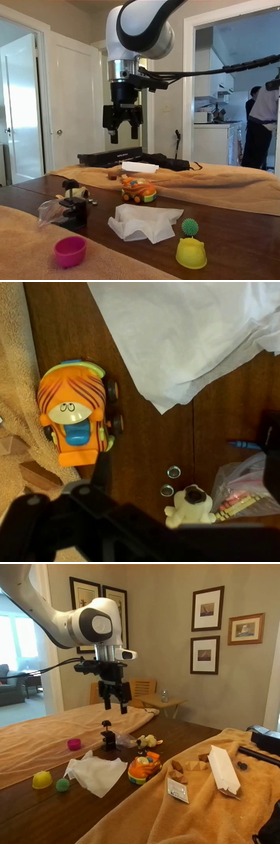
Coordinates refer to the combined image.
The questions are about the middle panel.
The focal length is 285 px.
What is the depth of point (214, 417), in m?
0.373
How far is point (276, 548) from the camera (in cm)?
8.7
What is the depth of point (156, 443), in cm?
38.9
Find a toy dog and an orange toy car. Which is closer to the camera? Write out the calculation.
Toy dog: at (190, 509), depth ≈ 36.7 cm
Orange toy car: at (73, 406), depth ≈ 30.8 cm
Comparison: 30.8 < 36.7
Closer: orange toy car
